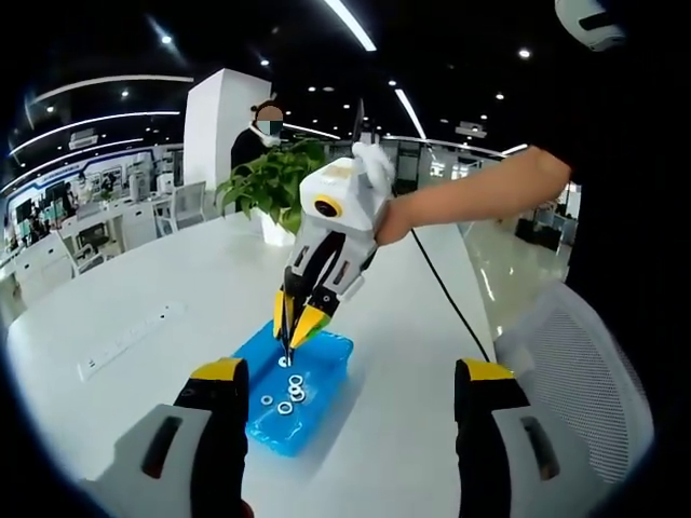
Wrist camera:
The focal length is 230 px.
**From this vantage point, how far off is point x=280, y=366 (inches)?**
11.2 inches

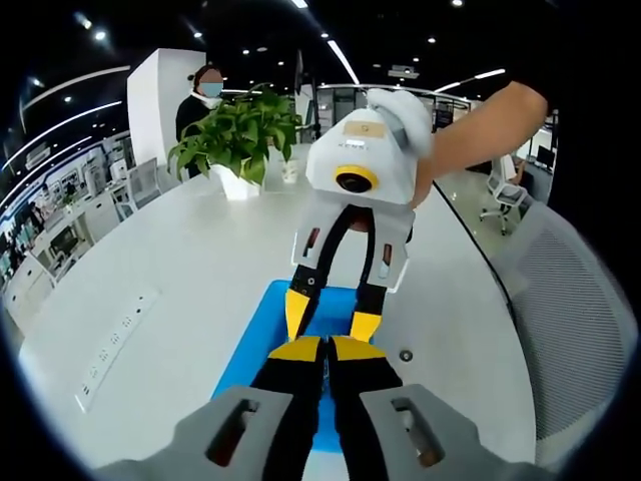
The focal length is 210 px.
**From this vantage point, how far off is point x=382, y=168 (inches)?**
4.3 inches

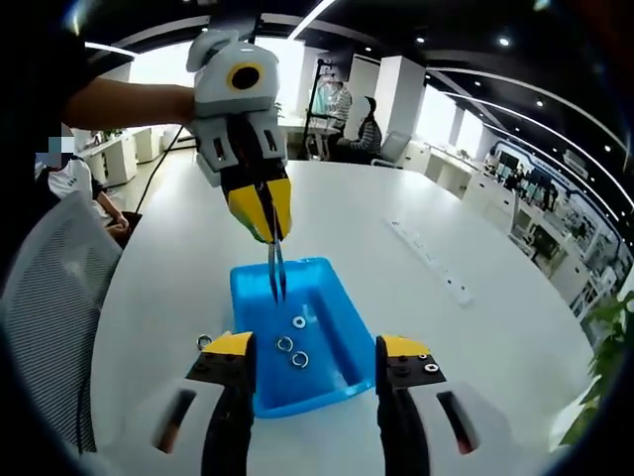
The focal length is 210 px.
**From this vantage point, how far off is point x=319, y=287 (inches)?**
10.9 inches

